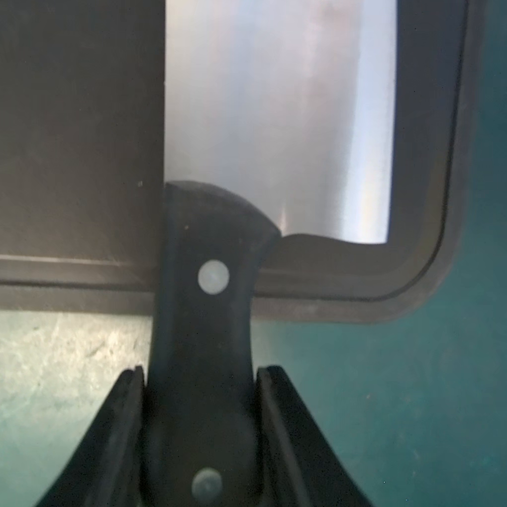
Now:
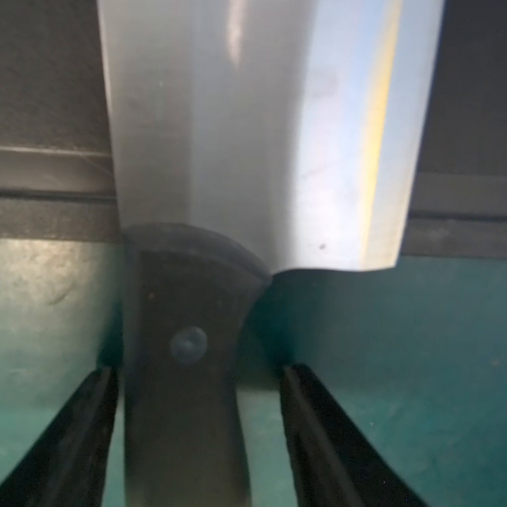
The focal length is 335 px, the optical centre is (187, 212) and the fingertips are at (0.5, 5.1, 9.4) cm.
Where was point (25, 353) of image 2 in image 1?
[66, 392]
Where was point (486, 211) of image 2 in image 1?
[336, 294]
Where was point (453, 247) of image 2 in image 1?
[322, 316]
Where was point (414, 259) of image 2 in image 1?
[302, 324]
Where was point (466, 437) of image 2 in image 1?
[362, 459]
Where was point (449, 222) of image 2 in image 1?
[317, 301]
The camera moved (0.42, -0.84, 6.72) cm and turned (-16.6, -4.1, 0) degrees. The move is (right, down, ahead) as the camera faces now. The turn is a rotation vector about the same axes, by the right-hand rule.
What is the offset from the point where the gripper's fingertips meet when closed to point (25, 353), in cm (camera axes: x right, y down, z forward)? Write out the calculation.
Match in image 1: (66, 392)
Lens distortion: small
With the camera's turn undone = (66, 392) rotated by (16.6, 4.1, 0) degrees = (103, 279)
Disparity in x = 103 - 25 = 78 px
Pixels from centre = 103 - 187 = -84 px
Depth = (focal length * move right - pixels from centre * move ahead) / disparity = (335 * 0.42 - (-84) * 6.72) / 78 = (140.7 - (-564.48)) / 78 = 705.18 / 78 = 9.0 cm
Right of the camera: about -4.4 cm
Down from the camera: about 3.6 cm
Offset = (right, down, depth) - fingertips = (-4.4, 3.6, 9.0) - (0.5, 5.1, 9.4) = (-4.9, -1.5, -0.4) cm
Between the fingers? maybe
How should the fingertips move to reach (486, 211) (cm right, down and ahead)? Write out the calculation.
Match in image 1: (336, 294)
Lens distortion: small
With the camera's turn undone = (336, 294) rotated by (16.6, 4.1, 0) degrees = (361, 196)
Disparity in x = 361 - 486 = -125 px
Pixels from centre = 361 - 187 = 174 px
Depth = (focal length * move right - pixels from centre * move ahead) / disparity = (335 * 0.42 - 174 * 6.72) / (-125) = (140.7 - 1169.28) / (-125) = -1028.58 / (-125) = 8.2 cm
Right of the camera = (x - centre x) * depth / focal length = (486 - 187) * 8.2 / 335 = 7.3 cm
Down from the camera = (y - centre y) * depth / focal length = (211 - 212) * 8.2 / 335 = 0.0 cm
Offset = (right, down, depth) - fingertips = (7.3, 0.0, 8.2) - (0.5, 5.1, 9.4) = (6.8, -5.1, -1.2) cm
Between the fingers? no
